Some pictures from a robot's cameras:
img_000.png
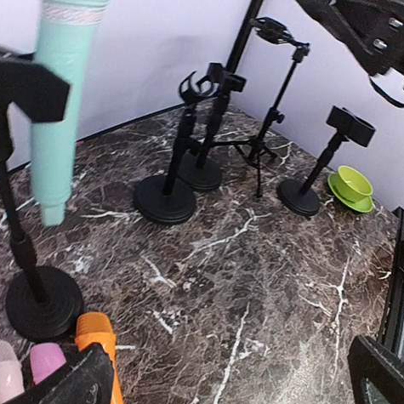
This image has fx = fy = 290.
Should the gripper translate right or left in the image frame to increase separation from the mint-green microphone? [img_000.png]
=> right
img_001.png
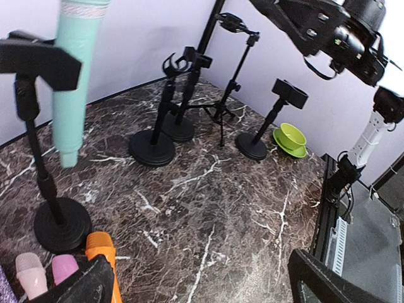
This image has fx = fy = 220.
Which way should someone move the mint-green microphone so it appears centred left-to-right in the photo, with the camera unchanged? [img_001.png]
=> right
